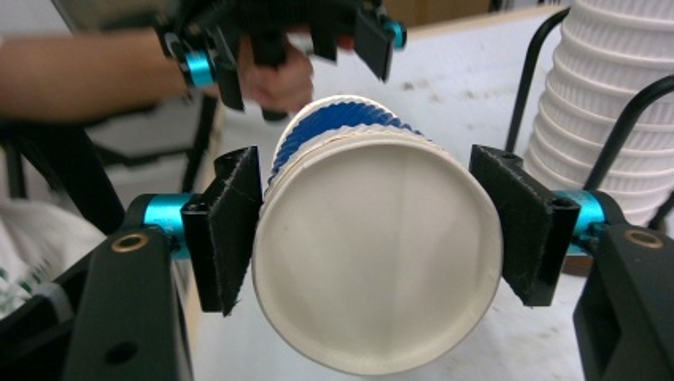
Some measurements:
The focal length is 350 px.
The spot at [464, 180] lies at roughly 7.6 cm from the camera.
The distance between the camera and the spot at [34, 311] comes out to 6.1 cm.
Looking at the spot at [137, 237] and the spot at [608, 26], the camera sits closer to the spot at [137, 237].
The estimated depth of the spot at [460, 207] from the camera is 8.0 cm.
